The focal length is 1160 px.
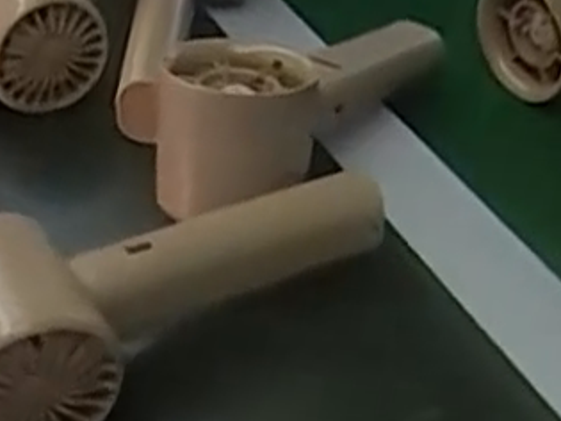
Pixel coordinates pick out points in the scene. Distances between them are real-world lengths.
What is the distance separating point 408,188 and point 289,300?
3.48 inches

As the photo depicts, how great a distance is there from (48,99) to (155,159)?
0.061 meters

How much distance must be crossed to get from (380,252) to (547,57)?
0.480 ft

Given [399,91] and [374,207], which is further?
[399,91]

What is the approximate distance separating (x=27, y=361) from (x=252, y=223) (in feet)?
0.292

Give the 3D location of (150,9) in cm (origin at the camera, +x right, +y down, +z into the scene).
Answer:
(-5.6, -8.7, 51.1)

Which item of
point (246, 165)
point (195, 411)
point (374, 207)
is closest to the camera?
point (195, 411)

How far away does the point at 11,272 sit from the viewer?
0.360 m

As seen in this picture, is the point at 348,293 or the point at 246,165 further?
the point at 246,165

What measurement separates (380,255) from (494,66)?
0.150m

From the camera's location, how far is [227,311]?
0.391m

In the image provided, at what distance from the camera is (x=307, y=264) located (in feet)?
1.329

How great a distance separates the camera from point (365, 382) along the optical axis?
14.61 inches

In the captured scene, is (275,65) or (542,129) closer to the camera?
(275,65)

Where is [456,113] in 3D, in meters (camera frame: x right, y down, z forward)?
(0.080, -0.044, 0.522)

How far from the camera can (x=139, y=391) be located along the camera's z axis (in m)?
0.377

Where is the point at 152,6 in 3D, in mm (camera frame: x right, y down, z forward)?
(-56, -89, 512)

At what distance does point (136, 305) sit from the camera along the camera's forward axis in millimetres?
376

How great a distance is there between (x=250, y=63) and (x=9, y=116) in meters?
0.126

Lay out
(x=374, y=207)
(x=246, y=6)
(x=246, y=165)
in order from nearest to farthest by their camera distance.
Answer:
(x=374, y=207), (x=246, y=165), (x=246, y=6)

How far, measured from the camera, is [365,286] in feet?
1.328

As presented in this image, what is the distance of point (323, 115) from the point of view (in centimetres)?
45.8

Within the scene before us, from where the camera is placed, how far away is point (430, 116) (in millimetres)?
517
